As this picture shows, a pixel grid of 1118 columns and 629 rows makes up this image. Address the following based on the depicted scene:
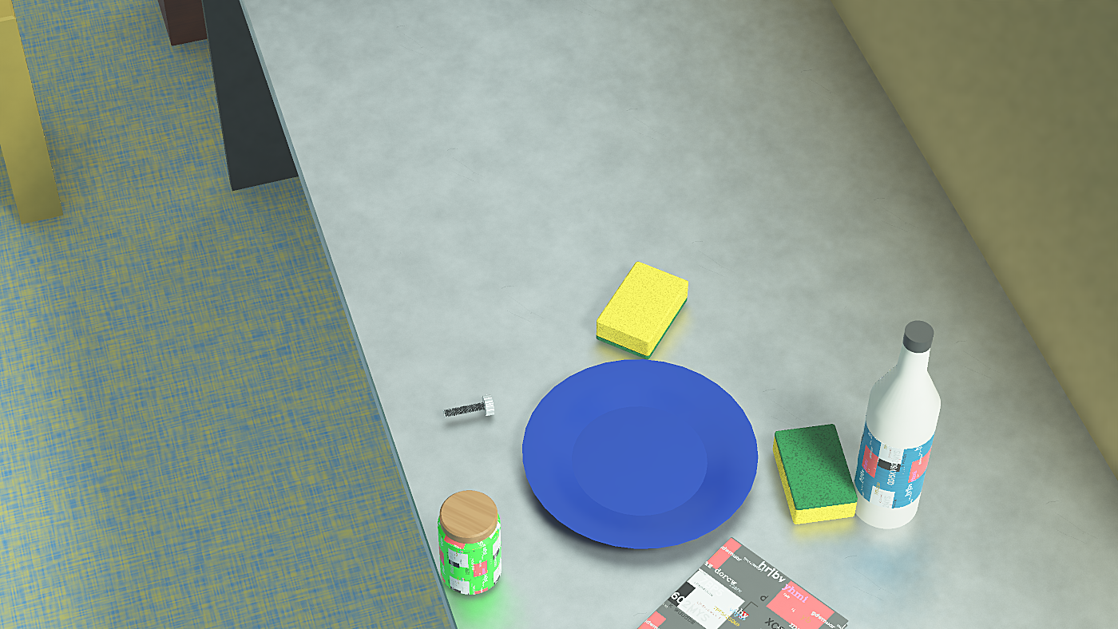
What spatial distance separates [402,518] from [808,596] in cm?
116.7

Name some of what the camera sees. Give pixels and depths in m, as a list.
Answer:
- plate [640, 453]: 2.520 m

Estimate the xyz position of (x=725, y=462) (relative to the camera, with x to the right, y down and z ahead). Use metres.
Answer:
(0.191, 0.170, 2.505)

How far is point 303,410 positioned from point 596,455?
1149mm

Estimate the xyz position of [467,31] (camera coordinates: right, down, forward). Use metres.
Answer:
(-0.125, -0.386, 2.986)

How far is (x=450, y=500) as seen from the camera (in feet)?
7.68

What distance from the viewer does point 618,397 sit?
8.424 ft

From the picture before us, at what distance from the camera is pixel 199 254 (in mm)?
3790

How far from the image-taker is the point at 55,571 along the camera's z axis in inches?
132.52

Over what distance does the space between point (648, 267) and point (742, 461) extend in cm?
29.7

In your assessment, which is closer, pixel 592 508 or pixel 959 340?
pixel 592 508

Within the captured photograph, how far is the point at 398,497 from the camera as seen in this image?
11.351 feet

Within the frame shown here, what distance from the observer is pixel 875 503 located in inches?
95.64

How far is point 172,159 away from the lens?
12.919 feet

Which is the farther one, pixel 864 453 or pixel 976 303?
pixel 976 303

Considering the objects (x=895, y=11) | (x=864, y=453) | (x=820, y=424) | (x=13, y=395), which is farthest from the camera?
(x=13, y=395)

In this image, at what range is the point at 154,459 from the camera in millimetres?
3505

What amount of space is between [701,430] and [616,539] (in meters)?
0.19
